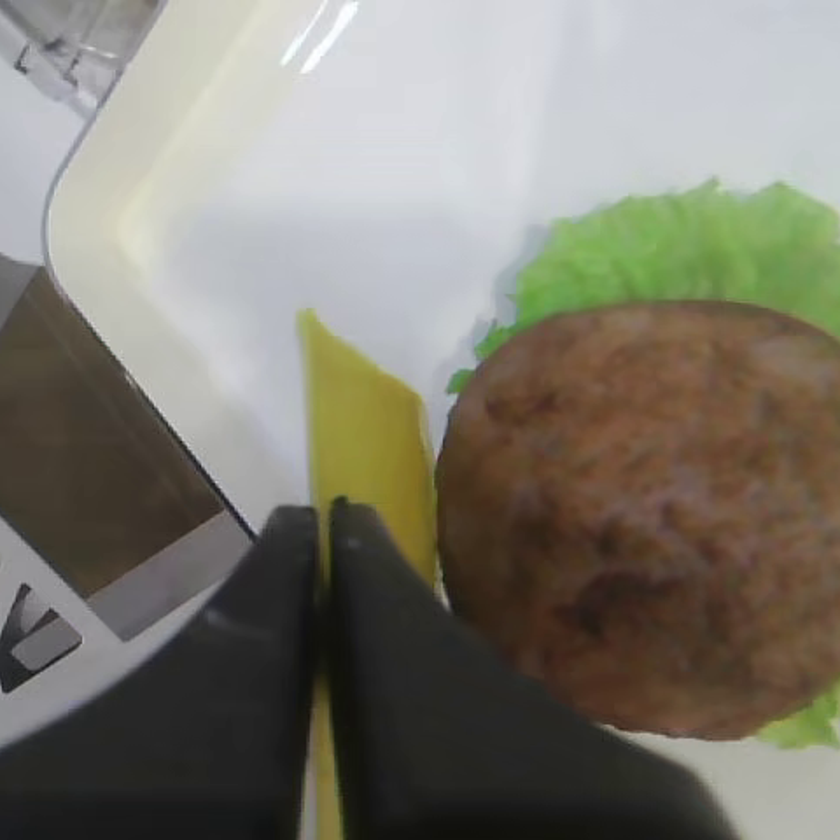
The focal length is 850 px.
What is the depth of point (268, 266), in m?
0.266
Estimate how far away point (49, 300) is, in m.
1.447
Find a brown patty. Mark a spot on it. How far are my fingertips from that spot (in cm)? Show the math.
Where the fingertips would meet: pixel (323, 629), depth ≈ 11.9 cm
Brown patty: pixel (660, 468), depth ≈ 17.2 cm
Forward = object depth − fingertip depth = 17.2 − 11.9 = 5.3 cm
Right of the fingertips ≈ 6.7 cm
Down from the fingertips ≈ -1.8 cm
Distance = √(forward² + right² + down²) = √(5.3² + 6.7² + (-1.8)²) = 8.7 cm
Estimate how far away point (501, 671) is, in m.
0.075
